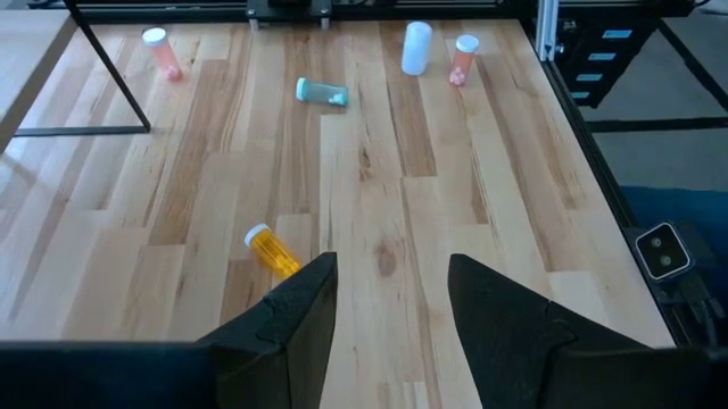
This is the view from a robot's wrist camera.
Can you tell how far the point at (562,120) is from the camera?
Roughly 458mm.
please estimate depth for the point at (327,190)
Roughly 396mm.
Determine whether the point at (373,326) is positioned farther from the camera than the point at (461,280).
Yes.
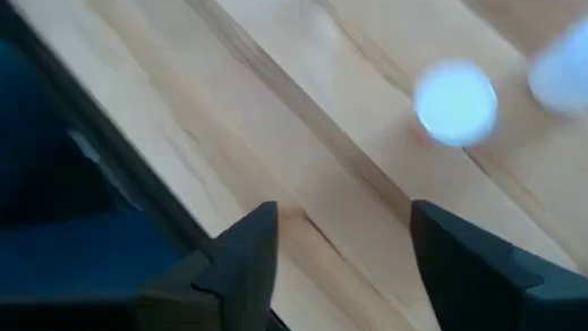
Can you tell how far the point at (333,187) is from the camera?
Roughly 197mm.
please estimate depth for the point at (461,14)
Roughly 179mm.
Determine whether the point at (165,218) is positioned farther from the camera than the point at (409,266).
Yes.
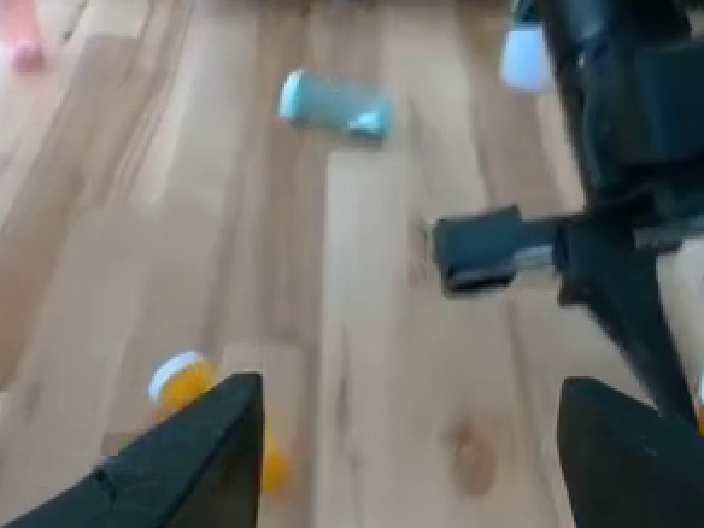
Can you tell how far the point at (317,189) is from the camera?
Roughly 427mm.
please estimate depth for the point at (403,109)
Roughly 484mm.
Determine whether the point at (278,454) is positioned farther from the camera than the point at (215,15).
No.
